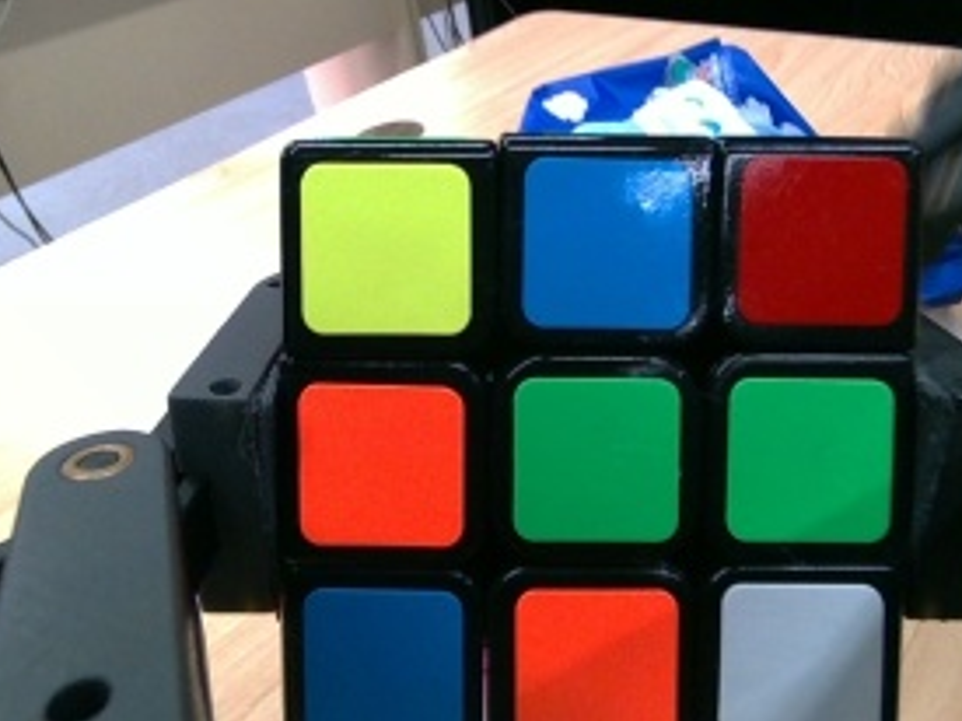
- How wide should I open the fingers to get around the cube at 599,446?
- 1.5 cm, roughly.
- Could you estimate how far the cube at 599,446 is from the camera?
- Roughly 7.2 cm from the viewpoint.
